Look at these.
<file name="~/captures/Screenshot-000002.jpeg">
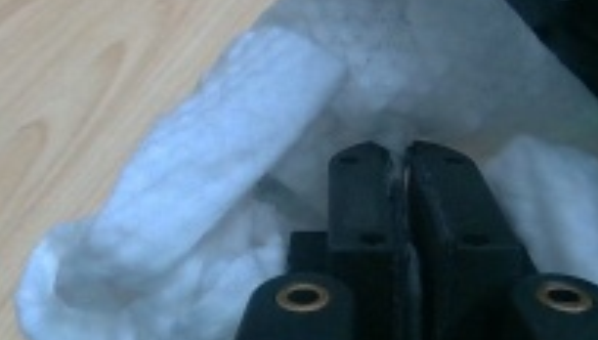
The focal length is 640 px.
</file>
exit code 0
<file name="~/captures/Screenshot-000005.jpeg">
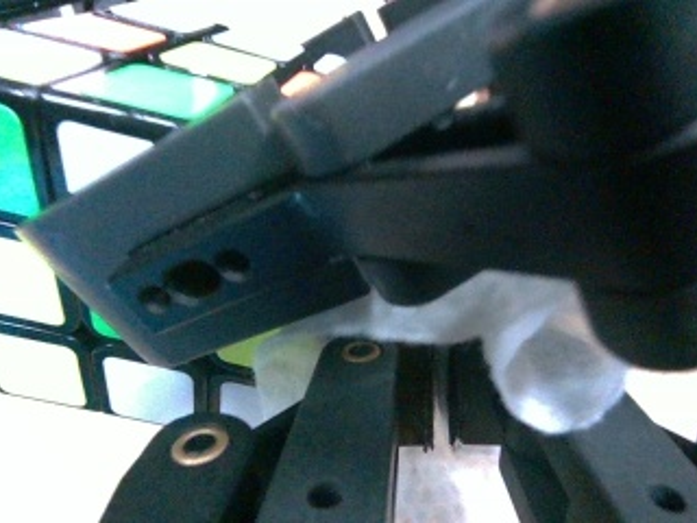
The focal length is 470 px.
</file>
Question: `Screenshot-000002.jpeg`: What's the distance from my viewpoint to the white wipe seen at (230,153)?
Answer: 12.9 centimeters

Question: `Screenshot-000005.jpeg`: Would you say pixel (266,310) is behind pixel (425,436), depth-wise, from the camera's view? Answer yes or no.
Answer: no

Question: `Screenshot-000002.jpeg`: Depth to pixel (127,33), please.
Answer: 27.4 centimeters

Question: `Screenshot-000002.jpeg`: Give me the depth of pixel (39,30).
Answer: 27.4 centimeters

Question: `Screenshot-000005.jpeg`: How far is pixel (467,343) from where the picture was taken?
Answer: 8.9 centimeters

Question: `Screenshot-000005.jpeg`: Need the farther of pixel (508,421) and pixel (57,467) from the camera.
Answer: pixel (57,467)

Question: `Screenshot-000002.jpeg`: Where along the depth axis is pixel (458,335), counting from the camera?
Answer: 7.7 centimeters

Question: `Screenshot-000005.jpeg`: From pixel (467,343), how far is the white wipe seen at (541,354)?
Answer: 1.5 centimeters

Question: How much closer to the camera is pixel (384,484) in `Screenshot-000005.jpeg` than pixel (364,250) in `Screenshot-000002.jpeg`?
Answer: 2.1 centimeters

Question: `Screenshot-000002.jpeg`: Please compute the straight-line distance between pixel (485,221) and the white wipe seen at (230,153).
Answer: 6.1 centimeters

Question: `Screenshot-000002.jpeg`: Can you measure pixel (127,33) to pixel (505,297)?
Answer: 23.6 centimeters

